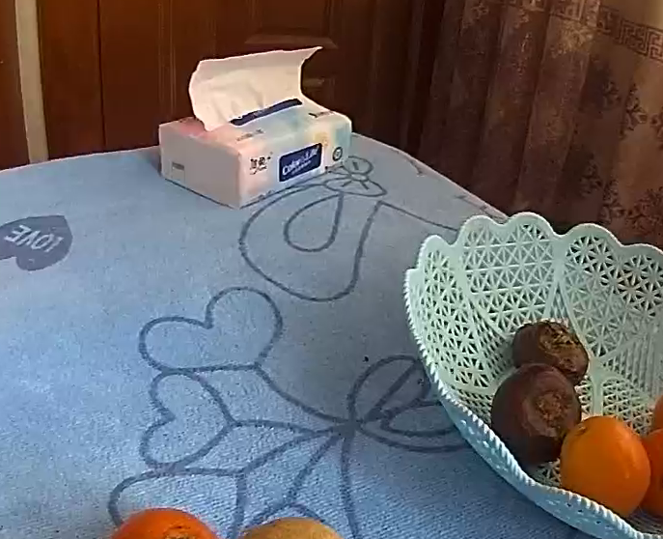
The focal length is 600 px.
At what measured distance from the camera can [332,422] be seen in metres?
0.246

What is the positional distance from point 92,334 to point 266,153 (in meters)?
0.197

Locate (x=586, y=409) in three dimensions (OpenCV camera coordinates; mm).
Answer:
(128, 63, 272)

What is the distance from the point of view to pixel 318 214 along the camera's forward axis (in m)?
0.413

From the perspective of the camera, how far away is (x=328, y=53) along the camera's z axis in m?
1.205

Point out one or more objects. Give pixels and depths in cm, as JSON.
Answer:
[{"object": "pale green lattice basket", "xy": [492, 279], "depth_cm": 31.5}, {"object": "tissue pack", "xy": [257, 151], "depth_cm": 41.3}]

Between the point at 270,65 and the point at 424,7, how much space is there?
85.4 centimetres

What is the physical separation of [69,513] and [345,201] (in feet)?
1.007

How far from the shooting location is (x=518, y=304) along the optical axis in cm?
31.8

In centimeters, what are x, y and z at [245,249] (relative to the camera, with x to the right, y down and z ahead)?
(-5.2, -1.3, 36.3)

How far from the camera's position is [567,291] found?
326 millimetres

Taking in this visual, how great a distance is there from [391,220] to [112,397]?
24.2cm

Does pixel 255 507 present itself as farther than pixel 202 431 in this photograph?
No

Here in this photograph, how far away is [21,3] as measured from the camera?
1005 mm

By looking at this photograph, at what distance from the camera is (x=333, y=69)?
122.3 cm

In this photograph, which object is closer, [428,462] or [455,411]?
[455,411]

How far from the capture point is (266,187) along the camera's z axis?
1.422 feet

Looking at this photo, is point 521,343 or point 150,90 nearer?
point 521,343
